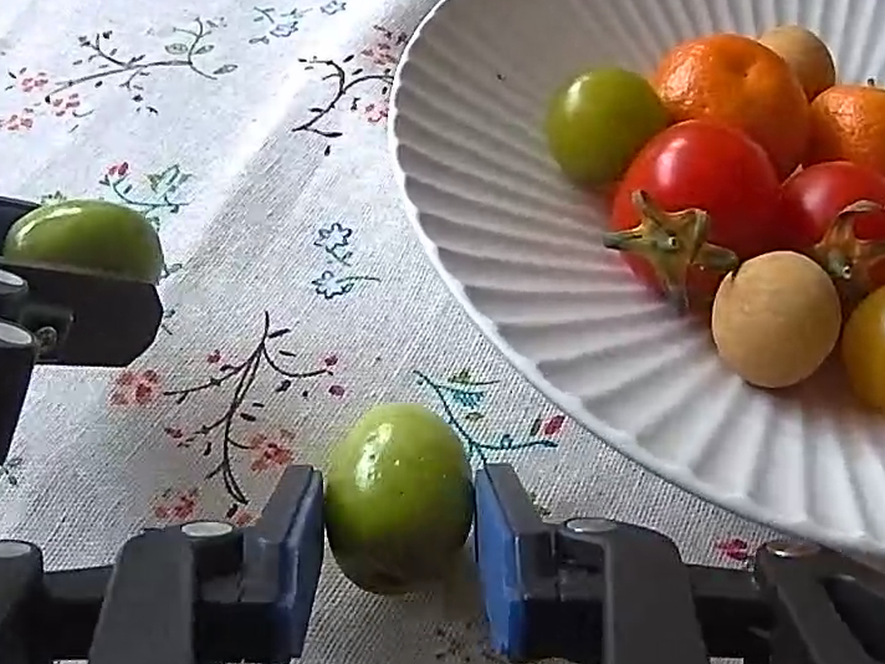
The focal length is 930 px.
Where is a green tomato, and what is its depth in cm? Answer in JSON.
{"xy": [600, 122], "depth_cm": 19.4}
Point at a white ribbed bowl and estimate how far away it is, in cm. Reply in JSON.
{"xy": [467, 122], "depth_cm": 20.5}
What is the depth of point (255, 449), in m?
0.189
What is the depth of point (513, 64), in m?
0.226
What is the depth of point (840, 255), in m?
0.169
